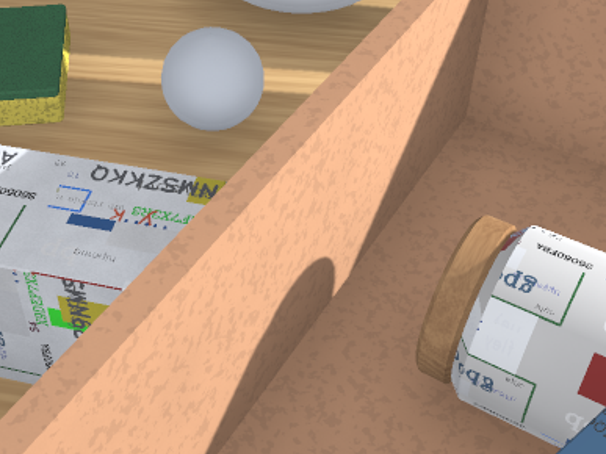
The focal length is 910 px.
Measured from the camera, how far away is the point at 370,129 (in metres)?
0.38

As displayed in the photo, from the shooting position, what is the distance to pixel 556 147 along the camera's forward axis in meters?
0.50

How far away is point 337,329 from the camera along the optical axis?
1.350 feet

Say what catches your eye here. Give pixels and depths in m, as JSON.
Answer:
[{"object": "box", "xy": [16, 249], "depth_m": 0.339}, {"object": "sponge", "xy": [13, 68], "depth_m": 0.506}, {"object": "ball", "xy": [212, 79], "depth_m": 0.469}]

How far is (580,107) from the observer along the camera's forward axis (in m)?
0.48

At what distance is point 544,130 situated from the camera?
500 millimetres

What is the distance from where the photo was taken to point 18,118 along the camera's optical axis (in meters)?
0.50

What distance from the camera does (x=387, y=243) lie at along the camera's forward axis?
44.9 centimetres

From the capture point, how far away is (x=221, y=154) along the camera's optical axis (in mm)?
497

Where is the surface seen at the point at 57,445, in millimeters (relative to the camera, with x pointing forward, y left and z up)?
(246, 67, -59)
